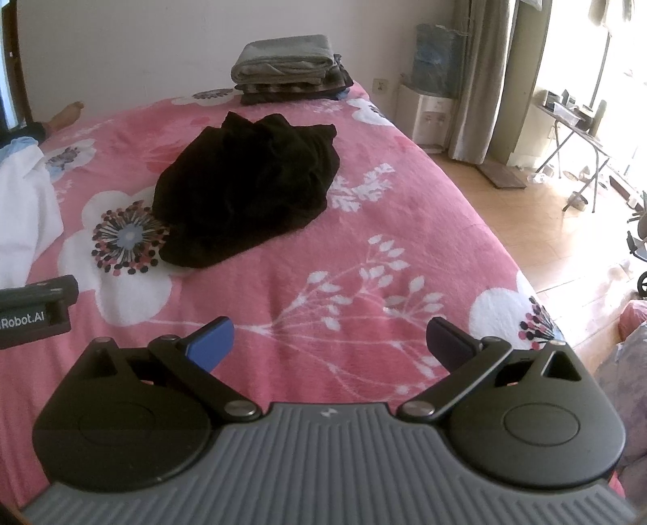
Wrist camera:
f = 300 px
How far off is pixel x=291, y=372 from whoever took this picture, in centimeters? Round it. 22 centimeters.
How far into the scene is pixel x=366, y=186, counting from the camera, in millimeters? 381 millimeters.
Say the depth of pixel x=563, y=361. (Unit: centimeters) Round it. 7 centimeters.
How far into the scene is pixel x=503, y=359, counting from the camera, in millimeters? 78 millimeters.
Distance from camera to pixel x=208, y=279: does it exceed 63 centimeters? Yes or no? No.
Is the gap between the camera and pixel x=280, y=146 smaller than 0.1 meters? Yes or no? No.
